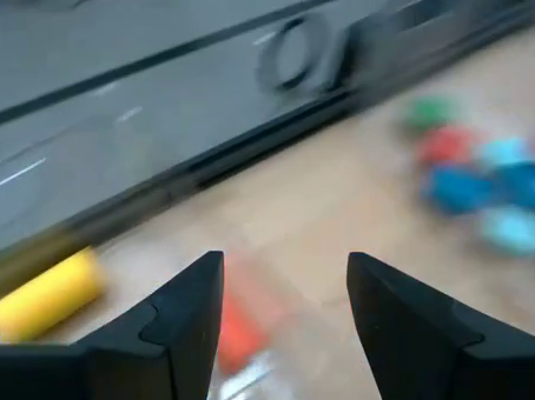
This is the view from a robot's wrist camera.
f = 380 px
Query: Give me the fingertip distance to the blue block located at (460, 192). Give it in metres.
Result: 0.225m
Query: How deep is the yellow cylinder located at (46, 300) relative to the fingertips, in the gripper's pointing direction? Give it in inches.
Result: 3.3in
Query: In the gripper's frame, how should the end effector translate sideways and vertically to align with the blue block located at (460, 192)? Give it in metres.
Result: right: 0.144m and down: 0.028m
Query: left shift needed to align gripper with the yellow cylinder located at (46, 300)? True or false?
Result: true
